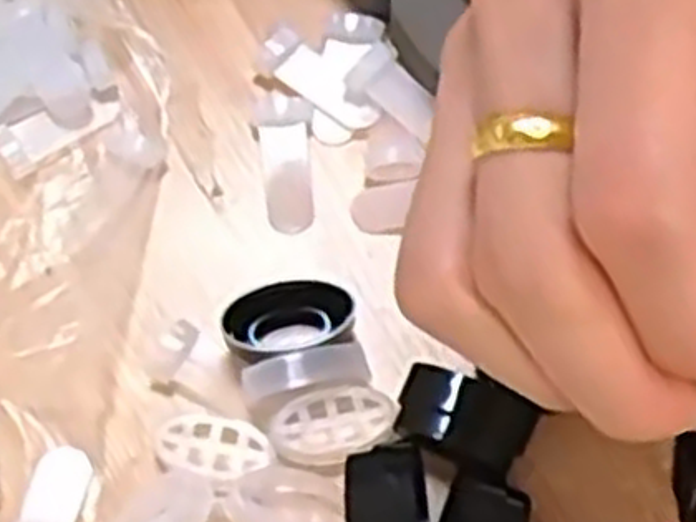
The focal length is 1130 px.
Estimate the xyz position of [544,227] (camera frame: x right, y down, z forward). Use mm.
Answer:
(29, -5, 166)

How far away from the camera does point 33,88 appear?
331 millimetres

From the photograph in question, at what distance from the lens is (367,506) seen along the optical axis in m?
0.278

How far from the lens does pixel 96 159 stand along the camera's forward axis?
330 millimetres

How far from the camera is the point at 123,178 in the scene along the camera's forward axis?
32.5 cm

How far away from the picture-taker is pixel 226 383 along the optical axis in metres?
0.301

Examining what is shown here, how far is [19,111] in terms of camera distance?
33.0cm

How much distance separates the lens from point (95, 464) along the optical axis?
294 mm

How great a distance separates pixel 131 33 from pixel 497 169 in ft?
0.633

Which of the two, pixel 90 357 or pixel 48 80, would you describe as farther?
pixel 48 80

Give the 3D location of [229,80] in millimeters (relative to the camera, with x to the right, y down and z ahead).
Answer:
(-35, -53, 337)

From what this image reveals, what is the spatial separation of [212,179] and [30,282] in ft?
0.192

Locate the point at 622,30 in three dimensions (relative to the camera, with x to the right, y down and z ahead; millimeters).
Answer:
(37, -31, 157)

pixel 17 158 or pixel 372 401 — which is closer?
pixel 372 401

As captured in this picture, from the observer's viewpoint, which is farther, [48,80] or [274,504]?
[48,80]

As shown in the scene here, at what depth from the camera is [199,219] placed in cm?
32.2

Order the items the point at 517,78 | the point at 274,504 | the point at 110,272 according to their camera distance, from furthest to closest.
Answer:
the point at 110,272 > the point at 274,504 > the point at 517,78

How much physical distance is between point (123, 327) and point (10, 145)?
0.065m

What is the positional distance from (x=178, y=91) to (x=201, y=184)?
0.030m

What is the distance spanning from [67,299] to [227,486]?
71 millimetres

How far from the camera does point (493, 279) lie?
16.8 centimetres

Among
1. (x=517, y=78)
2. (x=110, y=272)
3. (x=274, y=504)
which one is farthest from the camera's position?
(x=110, y=272)
